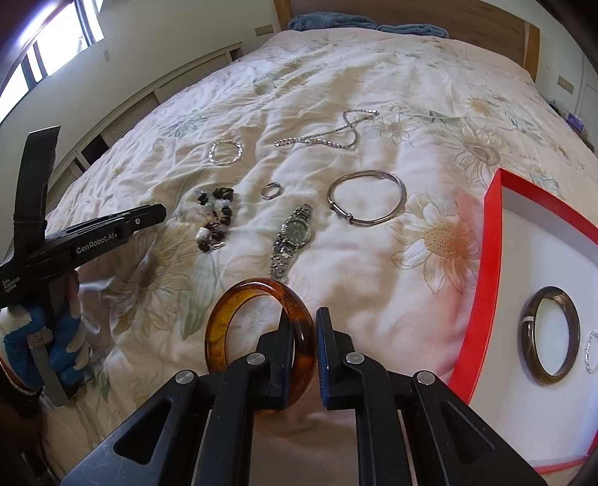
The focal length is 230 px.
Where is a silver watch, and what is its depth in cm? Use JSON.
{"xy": [293, 236], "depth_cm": 18.2}
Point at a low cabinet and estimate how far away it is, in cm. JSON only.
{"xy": [149, 100], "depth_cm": 98.2}
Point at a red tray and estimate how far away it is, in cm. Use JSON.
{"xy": [490, 262], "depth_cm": 11.0}
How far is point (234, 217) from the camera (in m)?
0.205
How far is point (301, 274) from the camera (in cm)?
16.2
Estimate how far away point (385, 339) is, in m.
0.128
